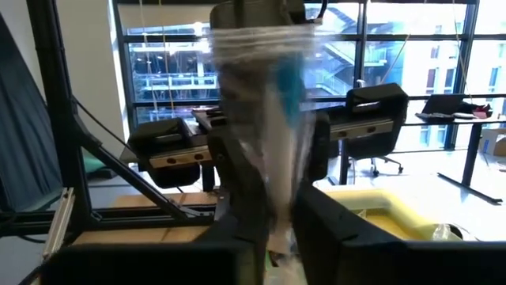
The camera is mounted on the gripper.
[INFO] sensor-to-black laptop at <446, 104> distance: 243.1 cm
